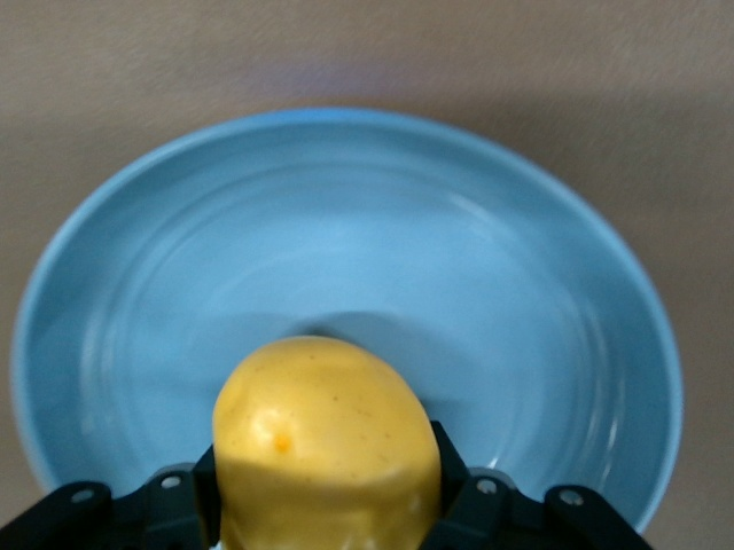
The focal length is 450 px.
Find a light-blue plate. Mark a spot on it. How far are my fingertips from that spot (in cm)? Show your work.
Where the fingertips would meet: pixel (340, 438), depth ≈ 16.4 cm
Light-blue plate: pixel (482, 264), depth ≈ 13.7 cm
Forward = object depth - fingertip depth = 13.7 - 16.4 = -2.7 cm
Right of the fingertips ≈ 4.5 cm
Down from the fingertips ≈ -6.4 cm
Straight-line distance = sqrt(forward^2 + right^2 + down^2) = sqrt((-2.7)^2 + 4.5^2 + (-6.4)^2) = 8.3 cm
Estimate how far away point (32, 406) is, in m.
0.138
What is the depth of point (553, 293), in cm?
13.8
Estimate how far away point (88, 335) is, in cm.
14.2
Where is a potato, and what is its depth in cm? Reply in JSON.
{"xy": [326, 452], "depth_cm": 10.9}
